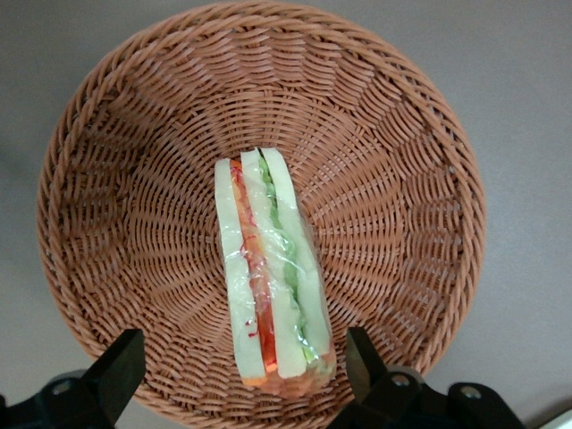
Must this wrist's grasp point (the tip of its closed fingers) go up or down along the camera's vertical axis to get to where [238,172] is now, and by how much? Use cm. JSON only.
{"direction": "up", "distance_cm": 8.2}

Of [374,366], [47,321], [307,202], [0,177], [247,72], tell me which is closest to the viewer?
[374,366]

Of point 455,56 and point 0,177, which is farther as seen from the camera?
point 0,177

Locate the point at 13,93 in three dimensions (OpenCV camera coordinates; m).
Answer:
(-0.212, -0.097, 0.267)

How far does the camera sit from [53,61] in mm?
260

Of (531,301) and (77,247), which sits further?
(531,301)

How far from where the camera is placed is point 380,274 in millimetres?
265

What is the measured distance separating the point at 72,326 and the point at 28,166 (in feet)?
0.448

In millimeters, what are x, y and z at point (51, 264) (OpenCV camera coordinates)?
(-161, 31, 233)

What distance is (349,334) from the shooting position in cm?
13.8

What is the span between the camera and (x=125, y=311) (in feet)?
0.871

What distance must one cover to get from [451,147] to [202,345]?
238 millimetres

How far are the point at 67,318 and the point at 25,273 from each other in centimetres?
9.7

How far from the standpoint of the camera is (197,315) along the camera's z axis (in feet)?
0.916

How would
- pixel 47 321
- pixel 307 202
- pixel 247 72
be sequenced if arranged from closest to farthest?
pixel 247 72, pixel 307 202, pixel 47 321

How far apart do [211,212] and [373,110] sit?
0.136 metres

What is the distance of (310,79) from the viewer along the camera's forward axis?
0.230m

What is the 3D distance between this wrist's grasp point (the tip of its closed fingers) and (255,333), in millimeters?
4

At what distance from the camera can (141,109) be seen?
23.4 cm

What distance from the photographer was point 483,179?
25.8 centimetres

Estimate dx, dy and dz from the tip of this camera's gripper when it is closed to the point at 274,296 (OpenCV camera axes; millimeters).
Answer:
(5, -14, 7)

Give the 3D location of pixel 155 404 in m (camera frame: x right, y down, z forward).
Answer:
(-0.097, 0.136, 0.253)

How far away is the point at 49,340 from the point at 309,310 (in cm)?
27.6

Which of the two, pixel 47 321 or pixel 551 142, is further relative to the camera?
pixel 47 321

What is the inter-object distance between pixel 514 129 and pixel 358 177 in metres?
0.118

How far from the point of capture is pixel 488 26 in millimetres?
236

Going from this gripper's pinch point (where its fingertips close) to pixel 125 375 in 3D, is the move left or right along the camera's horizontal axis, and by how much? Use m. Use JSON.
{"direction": "left", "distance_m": 0.049}
